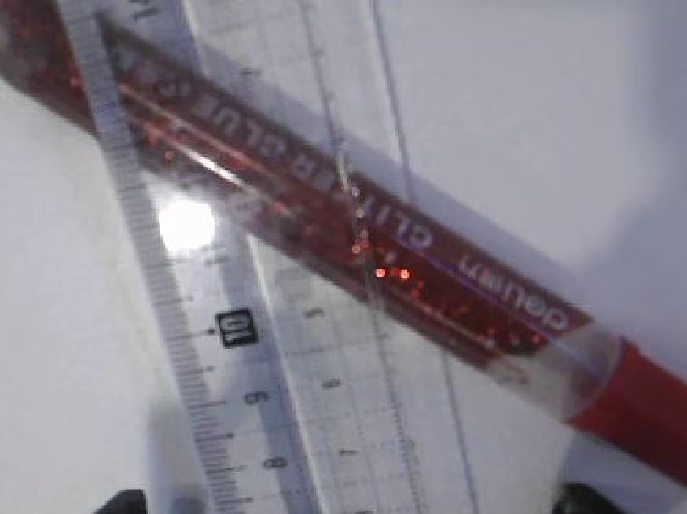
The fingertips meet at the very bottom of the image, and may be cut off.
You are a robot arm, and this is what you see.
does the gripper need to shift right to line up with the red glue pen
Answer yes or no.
No.

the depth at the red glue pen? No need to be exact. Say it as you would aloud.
Ninety-six millimetres.

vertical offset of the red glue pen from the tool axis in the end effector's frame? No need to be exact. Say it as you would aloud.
Up: fifty-seven millimetres.

